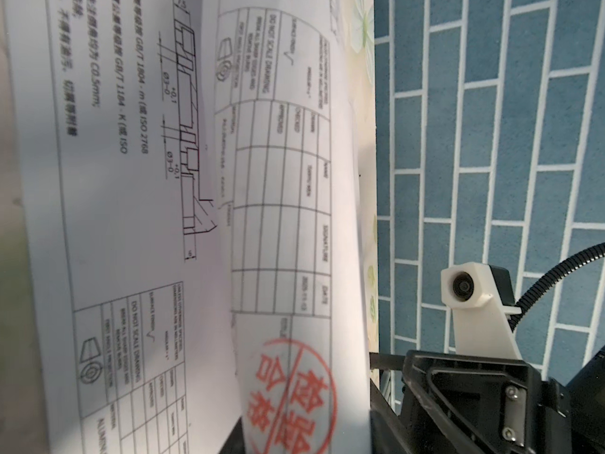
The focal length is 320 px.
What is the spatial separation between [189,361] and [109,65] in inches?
3.86

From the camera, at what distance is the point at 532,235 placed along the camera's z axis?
1.264 ft

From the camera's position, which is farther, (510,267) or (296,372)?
(510,267)

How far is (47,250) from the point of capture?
0.268ft

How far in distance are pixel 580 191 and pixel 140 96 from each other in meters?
0.45

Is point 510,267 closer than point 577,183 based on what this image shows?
No

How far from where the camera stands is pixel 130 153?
10.0cm

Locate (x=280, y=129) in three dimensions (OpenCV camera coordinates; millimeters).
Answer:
(-5, -21, 75)

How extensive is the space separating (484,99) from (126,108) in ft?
1.32

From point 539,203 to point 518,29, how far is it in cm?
18.4

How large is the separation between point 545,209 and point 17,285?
1.533ft

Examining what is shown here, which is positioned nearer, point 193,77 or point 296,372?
point 296,372

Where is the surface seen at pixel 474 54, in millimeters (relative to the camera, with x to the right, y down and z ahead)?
(202, -187, 372)

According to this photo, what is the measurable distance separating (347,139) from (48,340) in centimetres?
9.1

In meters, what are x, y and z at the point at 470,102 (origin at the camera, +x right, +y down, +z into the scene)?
(0.205, -0.140, 0.385)

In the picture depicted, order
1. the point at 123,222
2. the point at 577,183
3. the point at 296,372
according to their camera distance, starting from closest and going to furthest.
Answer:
the point at 296,372, the point at 123,222, the point at 577,183

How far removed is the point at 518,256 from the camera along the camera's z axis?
1.301ft

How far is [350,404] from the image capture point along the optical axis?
0.07 meters

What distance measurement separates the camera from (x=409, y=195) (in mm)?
444

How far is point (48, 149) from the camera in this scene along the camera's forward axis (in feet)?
0.27

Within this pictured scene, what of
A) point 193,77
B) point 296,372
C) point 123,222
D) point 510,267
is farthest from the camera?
point 510,267

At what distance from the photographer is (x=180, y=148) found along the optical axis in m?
0.12

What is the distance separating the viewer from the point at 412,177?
0.44 meters
